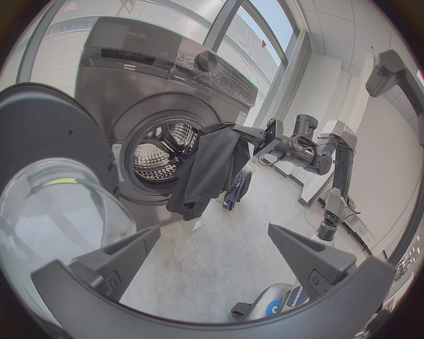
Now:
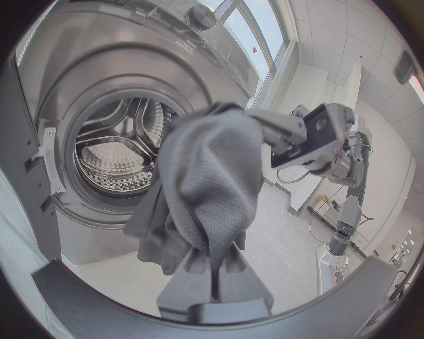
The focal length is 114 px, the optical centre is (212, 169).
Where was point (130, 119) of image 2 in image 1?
[159, 127]
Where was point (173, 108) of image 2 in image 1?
[194, 127]
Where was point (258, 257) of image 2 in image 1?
[263, 239]
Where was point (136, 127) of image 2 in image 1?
[163, 132]
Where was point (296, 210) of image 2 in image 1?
[307, 201]
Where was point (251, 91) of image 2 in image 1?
[251, 103]
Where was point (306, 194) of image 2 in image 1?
[316, 187]
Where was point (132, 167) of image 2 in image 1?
[160, 161]
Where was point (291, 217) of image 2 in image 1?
[301, 209]
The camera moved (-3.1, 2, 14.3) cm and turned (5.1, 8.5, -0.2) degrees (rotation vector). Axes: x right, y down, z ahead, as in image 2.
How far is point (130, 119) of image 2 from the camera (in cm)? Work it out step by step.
Match in image 1: (159, 127)
Lens distortion: too large to triangulate
Depth by eye ≈ 37.4 cm
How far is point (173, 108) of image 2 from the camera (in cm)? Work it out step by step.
Match in image 1: (194, 127)
Lens distortion: too large to triangulate
Depth by eye ≈ 21.3 cm
